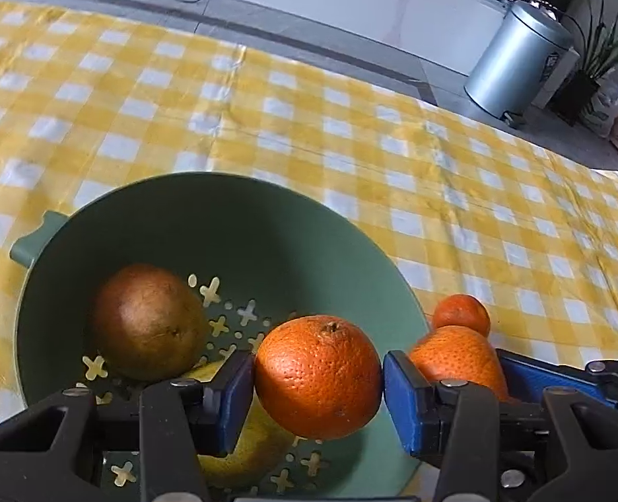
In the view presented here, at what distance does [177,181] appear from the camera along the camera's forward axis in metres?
0.256

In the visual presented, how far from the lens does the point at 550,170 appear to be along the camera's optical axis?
602 millimetres

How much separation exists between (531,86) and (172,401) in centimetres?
174.9

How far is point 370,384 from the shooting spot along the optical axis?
0.144 metres

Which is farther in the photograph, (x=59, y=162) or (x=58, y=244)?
(x=59, y=162)

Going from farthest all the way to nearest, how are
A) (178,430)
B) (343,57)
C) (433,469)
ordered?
(343,57) > (433,469) > (178,430)

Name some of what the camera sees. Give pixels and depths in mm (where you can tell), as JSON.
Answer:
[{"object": "yellow fruit", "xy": [249, 444]}, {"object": "green colander bowl", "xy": [215, 226], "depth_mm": 282}, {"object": "small orange", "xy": [460, 314]}, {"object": "brown pear", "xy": [149, 323], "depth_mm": 218}]

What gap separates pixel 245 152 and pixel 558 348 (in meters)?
0.324

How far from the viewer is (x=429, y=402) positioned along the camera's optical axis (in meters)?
0.106

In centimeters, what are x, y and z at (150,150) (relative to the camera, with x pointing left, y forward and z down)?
(12.7, 37.6, -8.0)

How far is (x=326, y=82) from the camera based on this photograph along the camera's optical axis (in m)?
0.534

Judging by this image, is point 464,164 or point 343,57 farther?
point 343,57

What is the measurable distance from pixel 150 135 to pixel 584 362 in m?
0.430

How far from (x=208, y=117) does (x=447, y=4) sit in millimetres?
1481

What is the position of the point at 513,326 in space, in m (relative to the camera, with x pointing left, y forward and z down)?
(-0.173, 0.390, 0.064)

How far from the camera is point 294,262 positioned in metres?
0.297

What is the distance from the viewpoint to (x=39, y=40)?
1.379ft

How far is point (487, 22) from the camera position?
160.0 cm
